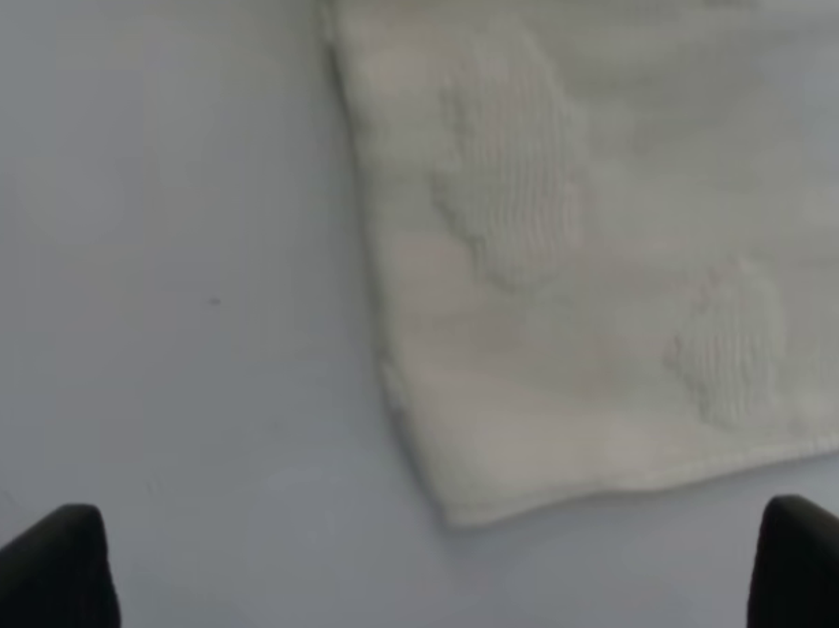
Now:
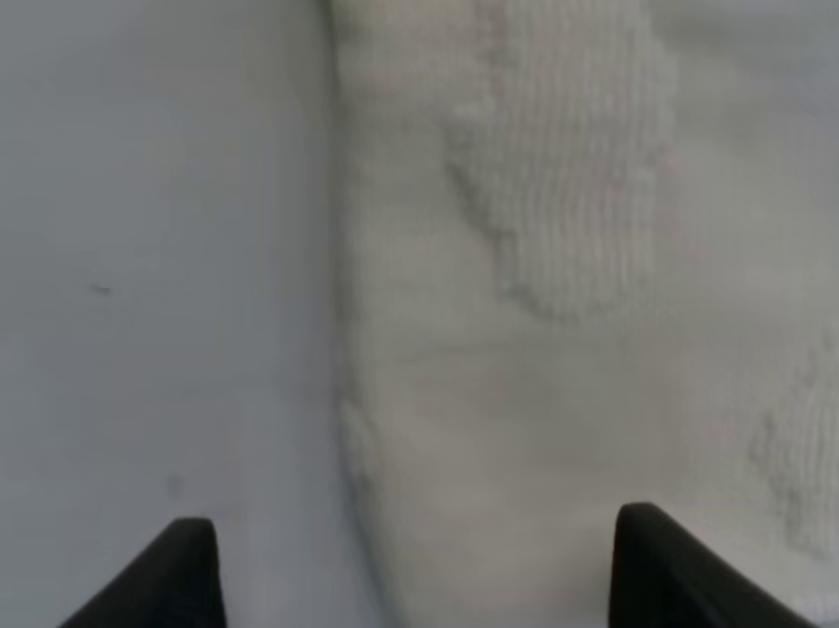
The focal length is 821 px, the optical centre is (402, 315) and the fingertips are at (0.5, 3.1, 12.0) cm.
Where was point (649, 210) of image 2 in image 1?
[575, 210]
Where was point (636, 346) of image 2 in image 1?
[575, 300]
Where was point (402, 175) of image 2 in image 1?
[404, 211]
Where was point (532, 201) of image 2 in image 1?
[493, 216]
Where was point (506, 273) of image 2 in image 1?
[480, 264]
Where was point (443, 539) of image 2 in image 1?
[459, 441]
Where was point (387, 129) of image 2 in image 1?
[391, 184]
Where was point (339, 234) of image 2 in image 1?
[366, 252]
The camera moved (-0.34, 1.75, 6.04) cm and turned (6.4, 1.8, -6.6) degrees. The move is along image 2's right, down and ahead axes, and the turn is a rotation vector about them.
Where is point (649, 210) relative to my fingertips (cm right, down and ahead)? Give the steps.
Match in image 1: (575, 210)
Lens distortion: small
Corrected for the turn = (575, 210) rotated by (-6.4, -1.8, 6.6) degrees = (553, 321)
Shift in y = 321 - 210 = 111 px
Pixels from centre = 321 - 315 = 6 px
Depth = (focal length * move down - pixels from centre * move ahead) / shift = (821 * 1.75 - 6 * 6.04) / 111 = (1436.75 - 36.24) / 111 = 1400.51 / 111 = 12.6 cm
Right of the camera = (x - centre x) * depth / focal length = (649 - 402) * 12.6 / 821 = 3.8 cm
Down from the camera = (y - centre y) * depth / focal length = (210 - 315) * 12.6 / 821 = -1.6 cm
From the fingertips = (right, down, depth) - fingertips = (3.8, -1.6, 12.6) - (0.5, 3.1, 12.0) = (3.3, -4.7, 0.6) cm
Between the fingers? no
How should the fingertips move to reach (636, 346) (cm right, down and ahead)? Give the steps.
Match in image 1: (575, 300)
Lens distortion: small
Corrected for the turn = (575, 300) rotated by (-6.4, -1.8, 6.6) degrees = (544, 410)
Shift in x = 544 - 636 = -92 px
Pixels from centre = 544 - 402 = 142 px
Depth = (focal length * move right - pixels from centre * move ahead) / shift = (821 * (-0.34) - 142 * 6.04) / (-92) = (-279.14 - 857.68) / (-92) = -1136.82 / (-92) = 12.4 cm
Right of the camera = (x - centre x) * depth / focal length = (636 - 402) * 12.4 / 821 = 3.5 cm
Down from the camera = (y - centre y) * depth / focal length = (346 - 315) * 12.4 / 821 = 0.5 cm
From the fingertips = (right, down, depth) - fingertips = (3.5, 0.5, 12.4) - (0.5, 3.1, 12.0) = (3.0, -2.6, 0.4) cm
Between the fingers? no
